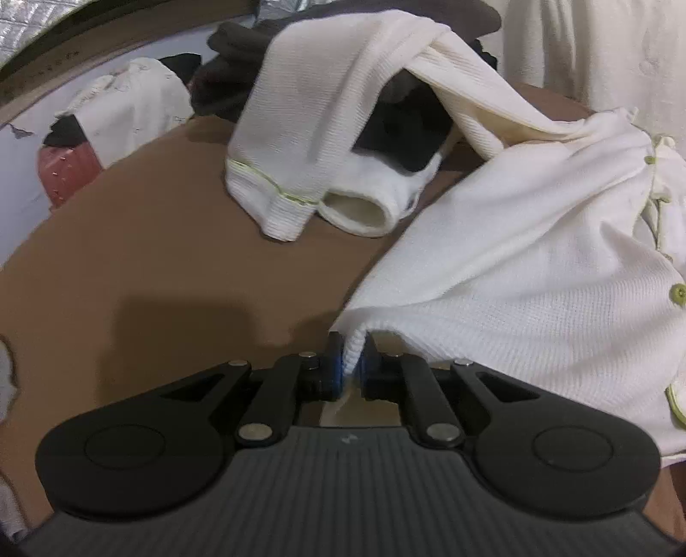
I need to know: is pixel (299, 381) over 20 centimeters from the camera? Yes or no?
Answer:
no
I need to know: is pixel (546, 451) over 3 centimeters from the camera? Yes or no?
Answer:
yes
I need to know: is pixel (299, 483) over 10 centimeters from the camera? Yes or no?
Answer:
no
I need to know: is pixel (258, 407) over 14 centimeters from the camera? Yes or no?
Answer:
no
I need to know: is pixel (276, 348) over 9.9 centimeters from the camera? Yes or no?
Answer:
yes
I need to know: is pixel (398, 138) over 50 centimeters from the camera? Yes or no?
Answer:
no
